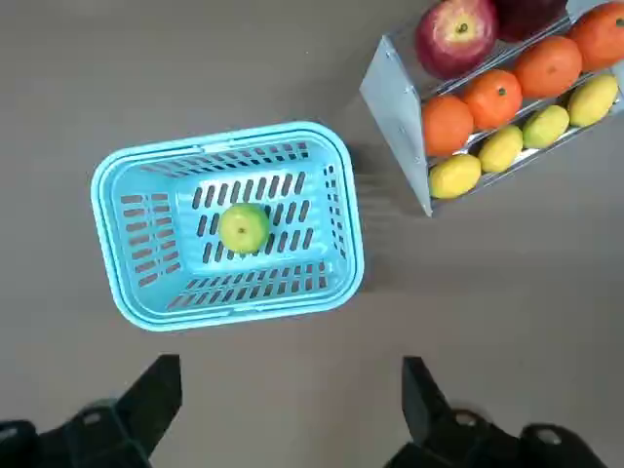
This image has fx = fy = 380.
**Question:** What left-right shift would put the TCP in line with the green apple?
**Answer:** Left: 4.1 inches

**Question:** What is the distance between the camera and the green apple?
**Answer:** ~22.7 inches

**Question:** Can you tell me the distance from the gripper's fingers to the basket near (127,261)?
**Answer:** ~16.3 inches

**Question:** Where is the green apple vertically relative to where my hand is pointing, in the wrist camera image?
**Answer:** Up: 0.5 inches

